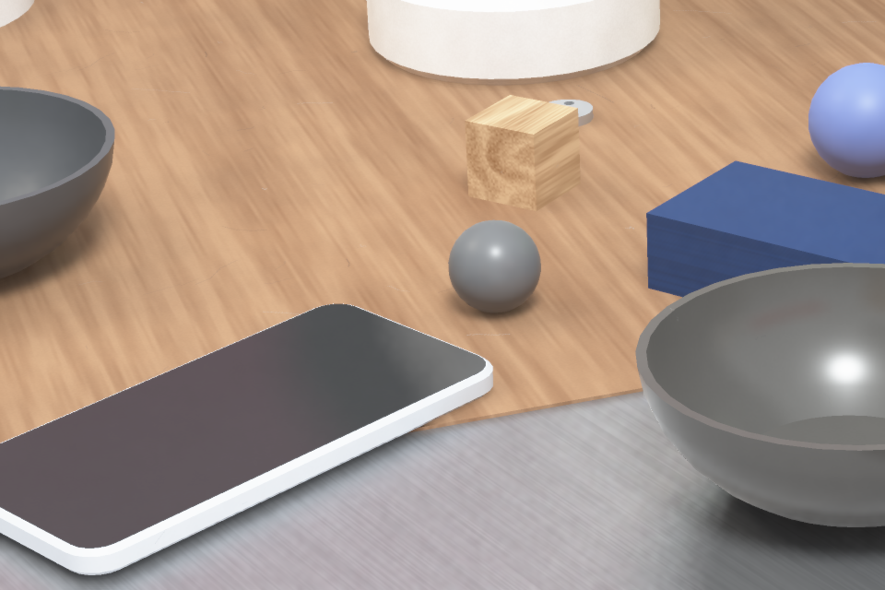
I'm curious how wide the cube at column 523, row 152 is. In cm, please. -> 4.0 centimetres
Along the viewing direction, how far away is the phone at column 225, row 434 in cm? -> 86.3 centimetres
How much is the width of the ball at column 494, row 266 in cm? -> 2.9 centimetres
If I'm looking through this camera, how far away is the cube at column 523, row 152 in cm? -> 101.9 centimetres
